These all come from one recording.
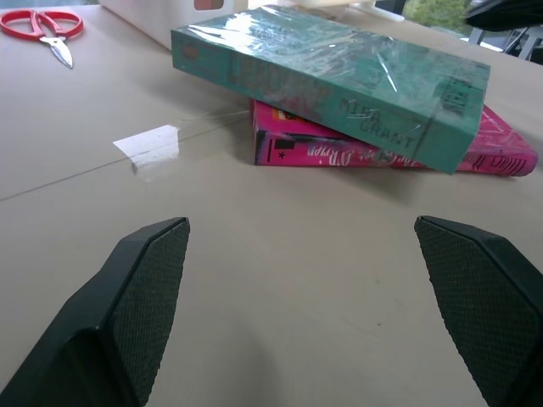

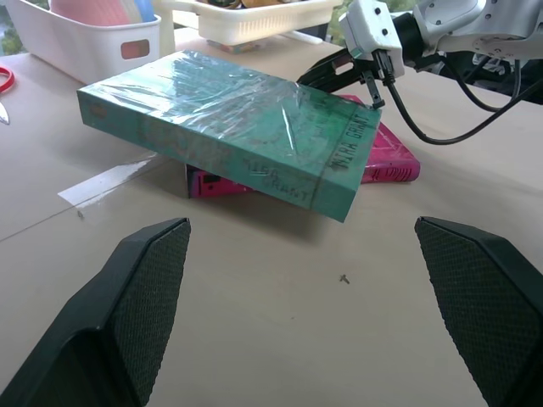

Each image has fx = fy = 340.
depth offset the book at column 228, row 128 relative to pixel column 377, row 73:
-4.6 cm
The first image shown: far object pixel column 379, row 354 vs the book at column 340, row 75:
the book at column 340, row 75
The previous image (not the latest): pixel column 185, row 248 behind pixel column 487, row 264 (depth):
2.9 cm
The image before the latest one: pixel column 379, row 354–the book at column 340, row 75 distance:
17.6 cm
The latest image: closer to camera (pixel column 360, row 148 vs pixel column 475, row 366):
pixel column 475, row 366
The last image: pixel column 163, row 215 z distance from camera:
26.3 cm
